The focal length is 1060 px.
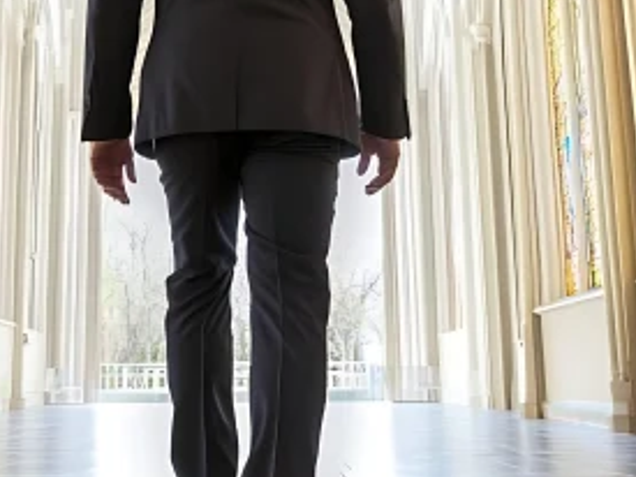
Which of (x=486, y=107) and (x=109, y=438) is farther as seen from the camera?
(x=486, y=107)

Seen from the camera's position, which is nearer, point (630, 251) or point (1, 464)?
point (1, 464)

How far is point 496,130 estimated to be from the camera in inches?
507

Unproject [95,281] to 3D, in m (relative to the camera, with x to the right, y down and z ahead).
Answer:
(-4.35, 0.83, 20.50)

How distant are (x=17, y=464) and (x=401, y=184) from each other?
1702cm

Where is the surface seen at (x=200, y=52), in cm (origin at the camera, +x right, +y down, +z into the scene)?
(-24, -37, 207)

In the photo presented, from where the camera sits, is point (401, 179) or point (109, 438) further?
point (401, 179)

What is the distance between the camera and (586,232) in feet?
32.0

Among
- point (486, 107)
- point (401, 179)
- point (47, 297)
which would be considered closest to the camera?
point (486, 107)

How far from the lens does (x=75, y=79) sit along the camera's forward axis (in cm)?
2016

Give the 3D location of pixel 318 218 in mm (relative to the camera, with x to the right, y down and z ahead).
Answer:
(-3, -40, 2105)

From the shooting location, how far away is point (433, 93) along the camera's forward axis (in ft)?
60.0

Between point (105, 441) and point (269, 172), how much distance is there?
5.06 m

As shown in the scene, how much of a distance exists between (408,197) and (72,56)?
22.7ft

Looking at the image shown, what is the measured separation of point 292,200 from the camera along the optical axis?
6.83 feet

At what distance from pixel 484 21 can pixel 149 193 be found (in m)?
17.8

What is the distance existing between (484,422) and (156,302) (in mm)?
20878

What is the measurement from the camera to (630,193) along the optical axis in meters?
8.38

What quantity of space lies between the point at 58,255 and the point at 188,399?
16.2 metres

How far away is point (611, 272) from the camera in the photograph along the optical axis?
833 cm

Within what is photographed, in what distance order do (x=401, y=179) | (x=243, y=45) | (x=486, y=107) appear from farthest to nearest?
1. (x=401, y=179)
2. (x=486, y=107)
3. (x=243, y=45)

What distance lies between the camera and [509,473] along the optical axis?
4638 millimetres

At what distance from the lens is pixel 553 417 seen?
1040 cm
